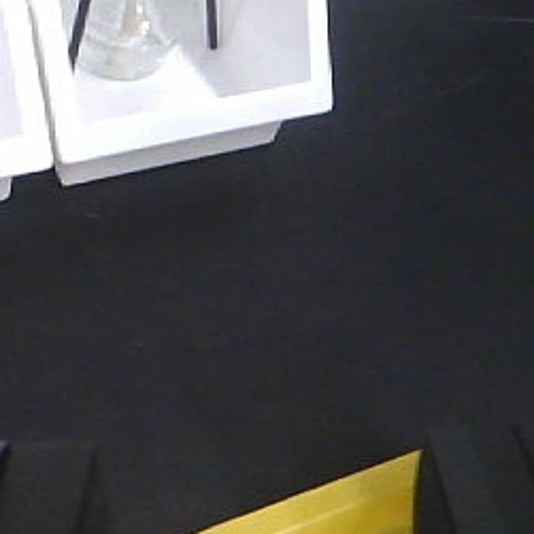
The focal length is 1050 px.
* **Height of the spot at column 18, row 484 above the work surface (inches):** 13.9
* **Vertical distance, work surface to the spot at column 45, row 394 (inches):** 0.0
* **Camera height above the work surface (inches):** 17.9
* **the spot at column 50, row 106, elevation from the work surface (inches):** 2.9
